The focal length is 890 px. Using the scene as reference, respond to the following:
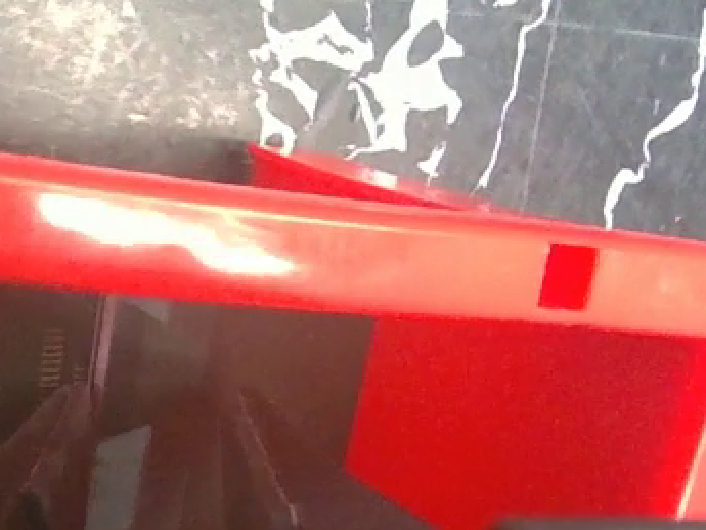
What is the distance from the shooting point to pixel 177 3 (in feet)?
0.49

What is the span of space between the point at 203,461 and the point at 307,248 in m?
0.10

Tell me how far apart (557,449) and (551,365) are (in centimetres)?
1.2

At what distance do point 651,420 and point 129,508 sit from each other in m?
0.10

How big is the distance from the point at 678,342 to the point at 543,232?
0.03 meters

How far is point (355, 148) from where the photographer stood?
0.17 m

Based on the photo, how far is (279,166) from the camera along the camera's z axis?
151mm

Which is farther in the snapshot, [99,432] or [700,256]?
[99,432]

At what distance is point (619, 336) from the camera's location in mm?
128

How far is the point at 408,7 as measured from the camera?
0.17 m

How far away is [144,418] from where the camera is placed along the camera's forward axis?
0.537 feet

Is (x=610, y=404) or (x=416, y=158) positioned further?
(x=416, y=158)

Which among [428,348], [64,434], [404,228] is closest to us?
[404,228]

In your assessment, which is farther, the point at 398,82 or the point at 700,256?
the point at 398,82

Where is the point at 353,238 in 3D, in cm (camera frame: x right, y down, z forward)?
(0.0, -0.3, 8.7)

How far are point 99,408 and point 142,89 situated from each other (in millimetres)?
59

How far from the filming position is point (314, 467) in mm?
104

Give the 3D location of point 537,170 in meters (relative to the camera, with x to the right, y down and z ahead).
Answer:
(0.036, -0.019, 0.194)

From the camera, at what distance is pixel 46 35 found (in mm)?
139

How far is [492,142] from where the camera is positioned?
18.7 centimetres

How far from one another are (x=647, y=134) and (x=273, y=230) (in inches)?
5.63

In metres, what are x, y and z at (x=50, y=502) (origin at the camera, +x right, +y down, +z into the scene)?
(-0.034, 0.027, 0.094)

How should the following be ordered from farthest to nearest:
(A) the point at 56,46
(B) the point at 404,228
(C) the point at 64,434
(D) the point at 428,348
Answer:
1. (D) the point at 428,348
2. (A) the point at 56,46
3. (C) the point at 64,434
4. (B) the point at 404,228
